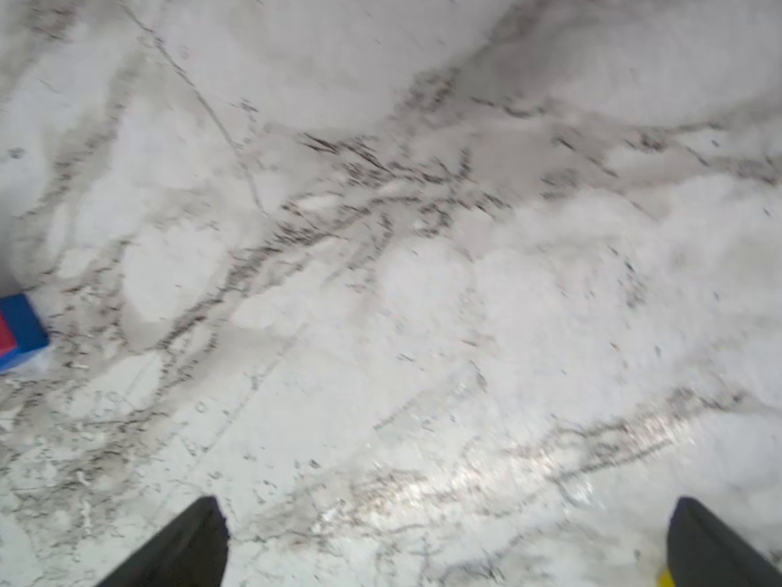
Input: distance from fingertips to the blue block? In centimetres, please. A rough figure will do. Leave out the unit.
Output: 27
